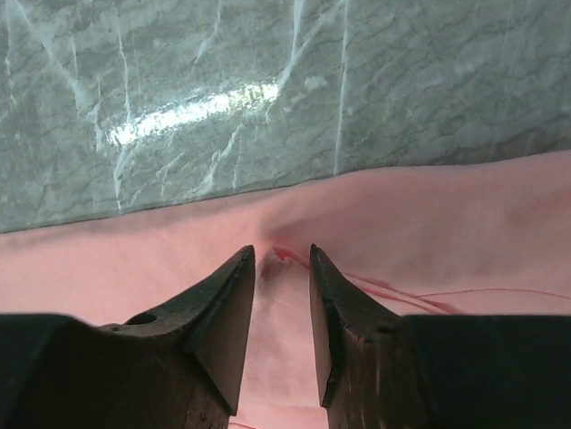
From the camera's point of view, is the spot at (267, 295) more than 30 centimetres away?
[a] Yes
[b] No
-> [b] No
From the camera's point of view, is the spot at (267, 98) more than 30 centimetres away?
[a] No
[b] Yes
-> [a] No
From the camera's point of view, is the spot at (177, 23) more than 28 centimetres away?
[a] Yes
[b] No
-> [b] No
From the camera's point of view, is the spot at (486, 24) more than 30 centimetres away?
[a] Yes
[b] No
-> [b] No
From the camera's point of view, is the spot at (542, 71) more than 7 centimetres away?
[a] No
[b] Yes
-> [b] Yes
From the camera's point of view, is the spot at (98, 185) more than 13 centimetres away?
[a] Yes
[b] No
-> [a] Yes
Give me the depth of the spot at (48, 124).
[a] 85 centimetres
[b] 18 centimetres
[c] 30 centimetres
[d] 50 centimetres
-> [b] 18 centimetres
